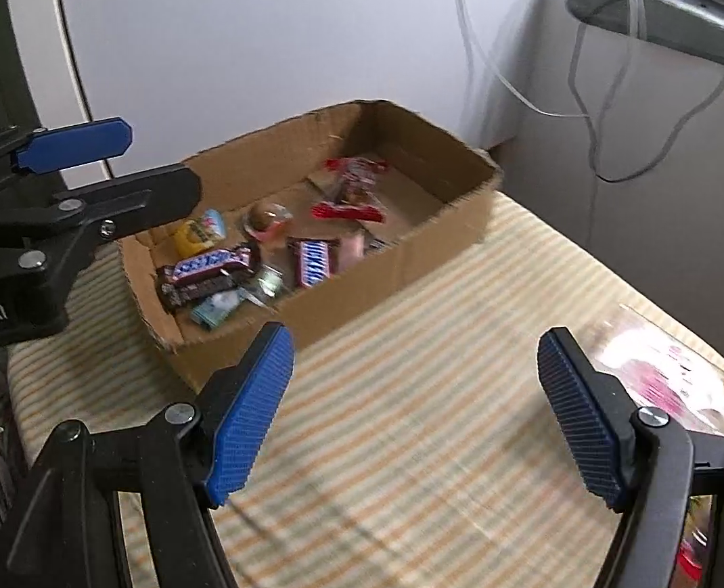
(1) What's the camera's distance to the point at (x=582, y=383)? (Unit: inches)
Solution: 3.4
(2) Give me the range from the camera to the point at (x=356, y=438). (Unit: inches)
Solution: 9.0
(3) Need the closer of the point at (x=339, y=514) and the point at (x=644, y=42) to the camera.
Solution: point at (x=339, y=514)
(4) what depth is the point at (x=517, y=343) at
(Unit: inches)
Solution: 10.3
(5) 3.3 inches — is the point at (x=436, y=538) closer than that to the camera? Return a boolean.
Solution: false
